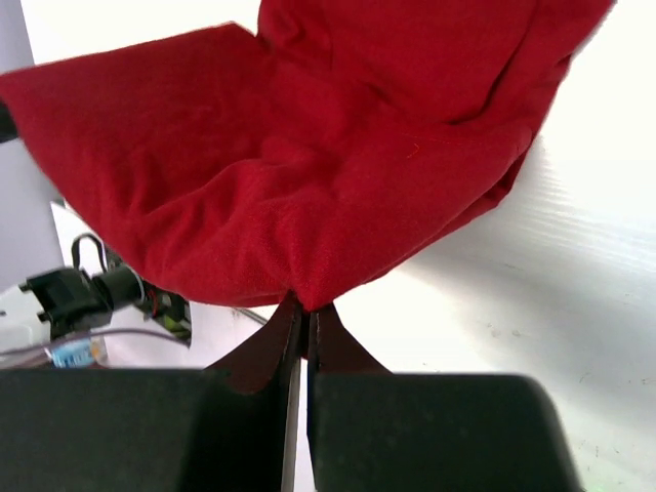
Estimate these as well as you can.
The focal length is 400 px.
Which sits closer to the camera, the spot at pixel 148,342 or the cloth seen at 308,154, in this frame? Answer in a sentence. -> Between the spot at pixel 148,342 and the cloth seen at 308,154, the one more in the foreground is the cloth seen at 308,154.
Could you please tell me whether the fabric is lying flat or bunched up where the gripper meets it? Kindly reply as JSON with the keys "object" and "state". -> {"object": "fabric", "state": "bunched up"}
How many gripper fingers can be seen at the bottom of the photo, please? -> There are two gripper fingers at the bottom of the photo.
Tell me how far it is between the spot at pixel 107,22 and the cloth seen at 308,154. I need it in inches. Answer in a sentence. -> Measured in 3D, the distance from the spot at pixel 107,22 to the cloth seen at 308,154 is 16.5 inches.
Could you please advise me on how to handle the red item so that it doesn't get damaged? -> Grip it gently and avoid snagging it.
